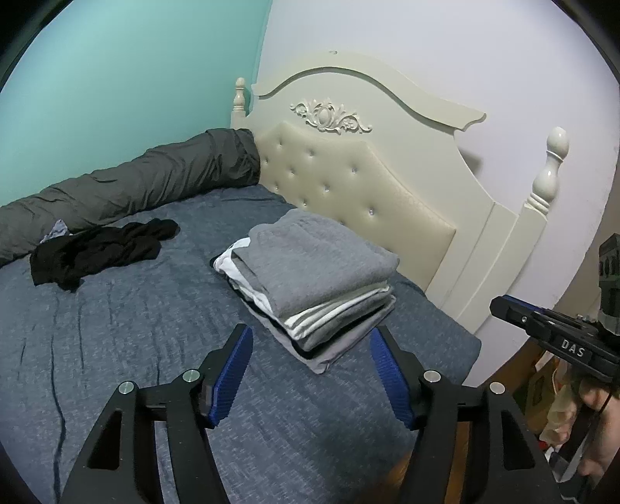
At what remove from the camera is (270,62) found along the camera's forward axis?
0.920 meters

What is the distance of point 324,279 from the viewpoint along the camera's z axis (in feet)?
1.194

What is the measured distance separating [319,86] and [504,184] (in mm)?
658

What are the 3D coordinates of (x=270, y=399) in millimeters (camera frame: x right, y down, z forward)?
(-73, 241, 378)

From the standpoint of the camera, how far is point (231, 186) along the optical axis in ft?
3.383

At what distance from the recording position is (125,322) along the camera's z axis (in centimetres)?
44.2

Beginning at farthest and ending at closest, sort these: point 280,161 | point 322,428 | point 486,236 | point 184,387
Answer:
1. point 280,161
2. point 486,236
3. point 322,428
4. point 184,387

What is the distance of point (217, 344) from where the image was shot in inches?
18.22

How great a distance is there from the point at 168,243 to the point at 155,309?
301mm

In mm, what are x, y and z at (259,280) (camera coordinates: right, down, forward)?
(-83, 25, 379)

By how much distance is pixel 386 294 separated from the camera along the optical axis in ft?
1.523

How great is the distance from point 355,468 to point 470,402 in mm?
353

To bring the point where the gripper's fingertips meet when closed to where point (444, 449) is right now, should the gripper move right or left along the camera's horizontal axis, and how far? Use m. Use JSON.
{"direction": "right", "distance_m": 0.037}

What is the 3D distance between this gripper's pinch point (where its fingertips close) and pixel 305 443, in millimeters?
316

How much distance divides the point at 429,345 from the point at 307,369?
0.925ft

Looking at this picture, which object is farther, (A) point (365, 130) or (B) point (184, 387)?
(A) point (365, 130)

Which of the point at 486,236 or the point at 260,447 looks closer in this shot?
the point at 260,447

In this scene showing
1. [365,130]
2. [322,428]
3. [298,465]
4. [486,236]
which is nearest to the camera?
[298,465]

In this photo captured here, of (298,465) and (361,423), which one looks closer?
(298,465)

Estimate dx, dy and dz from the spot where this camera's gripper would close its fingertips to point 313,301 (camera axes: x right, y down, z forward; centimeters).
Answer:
(0.3, 1.9, 21.7)

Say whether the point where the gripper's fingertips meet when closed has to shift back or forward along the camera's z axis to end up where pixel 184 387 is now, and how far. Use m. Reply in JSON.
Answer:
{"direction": "back", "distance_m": 0.062}

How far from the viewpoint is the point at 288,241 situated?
1.470 feet

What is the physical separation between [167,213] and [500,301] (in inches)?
41.55

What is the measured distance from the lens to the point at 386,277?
435 mm

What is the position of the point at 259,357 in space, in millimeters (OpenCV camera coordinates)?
(-104, 187, 450)

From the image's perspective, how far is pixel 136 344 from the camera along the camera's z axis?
0.408 meters

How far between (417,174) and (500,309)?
1.588 feet
